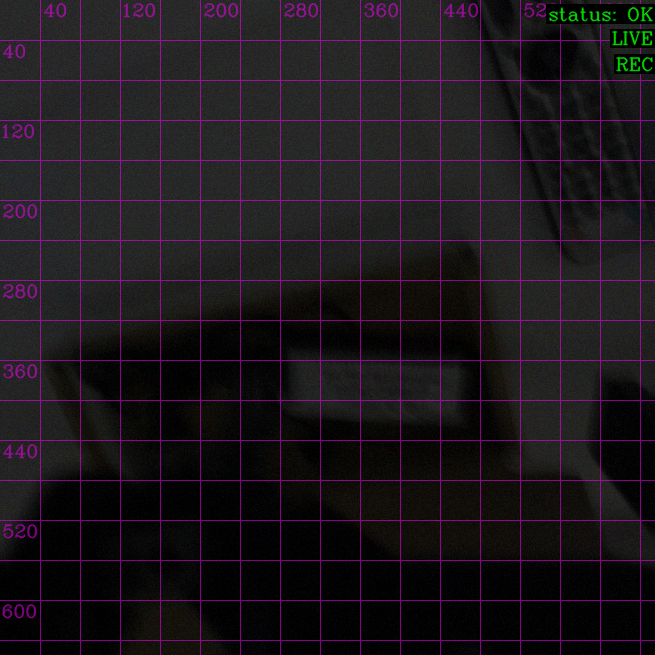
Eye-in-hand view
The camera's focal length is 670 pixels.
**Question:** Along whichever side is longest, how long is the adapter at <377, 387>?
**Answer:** roughly 10.8 centimetres

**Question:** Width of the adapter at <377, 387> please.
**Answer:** roughly 5.0 centimetres

